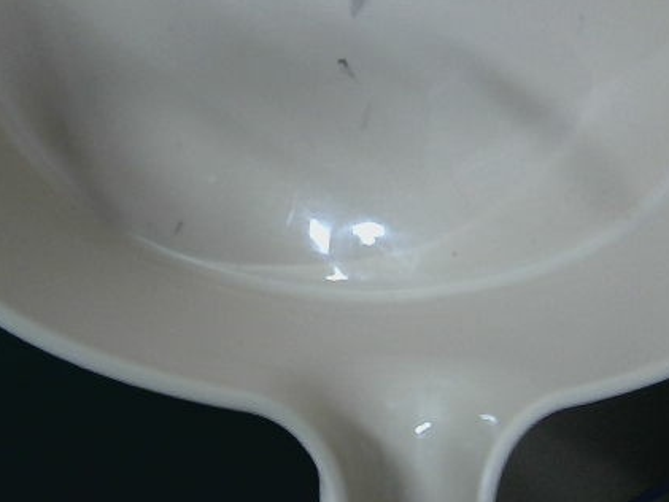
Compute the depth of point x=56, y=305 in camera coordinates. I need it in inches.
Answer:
It's roughly 5.6 inches from the lens.
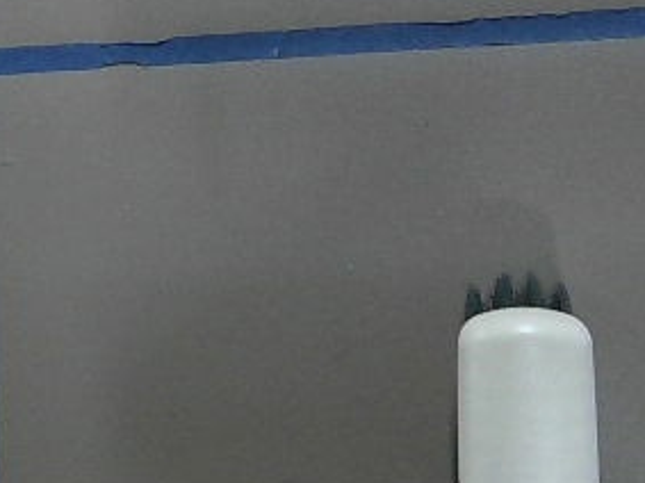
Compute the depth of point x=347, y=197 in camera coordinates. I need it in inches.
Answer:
It's roughly 14.5 inches from the lens.
